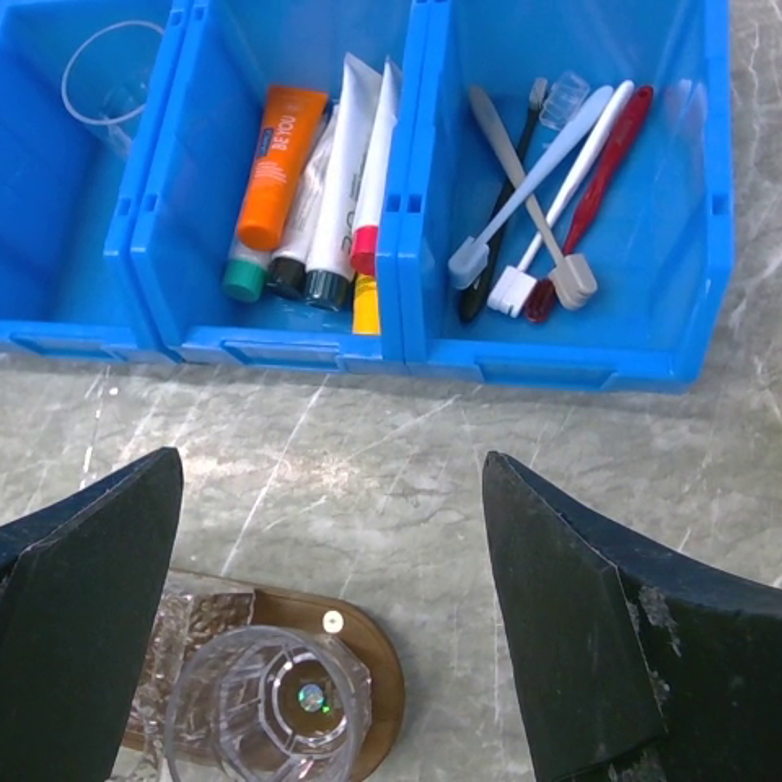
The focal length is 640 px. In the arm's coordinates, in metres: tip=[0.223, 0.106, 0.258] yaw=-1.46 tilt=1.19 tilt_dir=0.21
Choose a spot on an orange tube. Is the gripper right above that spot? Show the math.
Orange tube: pixel (294, 113)
Going straight down, the gripper lands at: (447, 542)
Gap right in the picture ≈ -0.094 m
Gap up in the picture ≈ 0.300 m
Picture right, in the arm's axes = (cos(yaw), sin(yaw)) = (cos(-1.46), sin(-1.46)) = (0.111, -0.994)
Picture up, in the arm's axes = (-sin(yaw), cos(yaw)) = (0.994, 0.111)
Move = gap right × picture right + gap up × picture up = -0.094 × (0.111, -0.994) + 0.300 × (0.994, 0.111) = (0.288, 0.127) m
New position = tip + move = (0.223, 0.106) + (0.288, 0.127) = (0.511, 0.233) m
Distance to move = √(0.288² + 0.127²) = 0.315 m
Lined up (within 0.02 m)? 0.315 ≥ 0.02, so no
